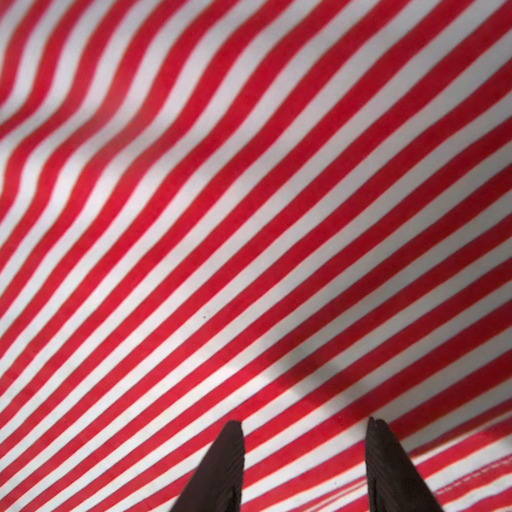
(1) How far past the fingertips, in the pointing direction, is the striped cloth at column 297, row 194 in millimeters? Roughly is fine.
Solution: 27 millimeters.
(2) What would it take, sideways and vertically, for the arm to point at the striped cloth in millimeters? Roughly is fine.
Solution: Right by 0 millimeters / up by 59 millimeters.
